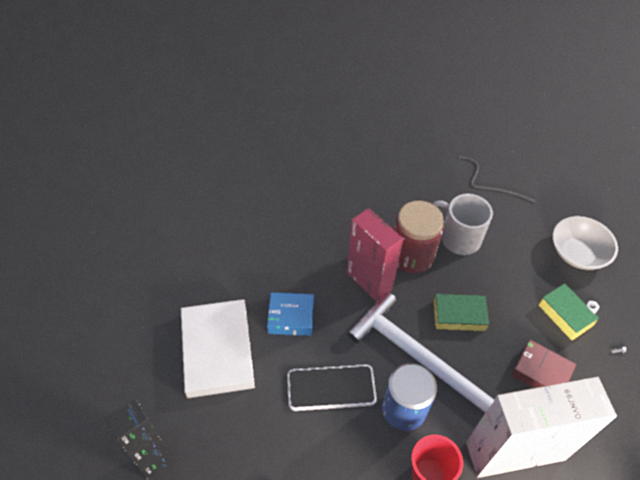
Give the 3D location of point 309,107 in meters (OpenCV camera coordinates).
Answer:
(-0.025, -0.312, 1.479)

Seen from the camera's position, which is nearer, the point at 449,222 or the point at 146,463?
the point at 146,463

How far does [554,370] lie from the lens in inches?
42.39

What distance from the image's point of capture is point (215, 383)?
105.3 cm

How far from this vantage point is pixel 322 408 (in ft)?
3.47

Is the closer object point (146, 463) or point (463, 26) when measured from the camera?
point (146, 463)

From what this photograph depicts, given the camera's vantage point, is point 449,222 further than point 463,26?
No

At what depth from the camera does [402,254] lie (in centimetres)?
117.7

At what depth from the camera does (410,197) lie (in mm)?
1327

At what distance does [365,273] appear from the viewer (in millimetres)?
1151

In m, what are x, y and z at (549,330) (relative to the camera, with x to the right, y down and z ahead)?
(0.421, 0.166, 1.152)

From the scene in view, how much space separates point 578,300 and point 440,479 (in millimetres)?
423

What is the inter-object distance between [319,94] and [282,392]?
748 millimetres

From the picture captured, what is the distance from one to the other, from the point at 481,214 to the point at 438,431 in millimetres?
434

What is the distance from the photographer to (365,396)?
1.07 m

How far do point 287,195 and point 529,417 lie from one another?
681 millimetres

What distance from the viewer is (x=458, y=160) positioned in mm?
1390

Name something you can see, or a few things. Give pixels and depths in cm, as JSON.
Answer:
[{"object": "box", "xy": [290, 314], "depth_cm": 112.9}, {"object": "jar", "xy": [418, 235], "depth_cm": 111.9}]
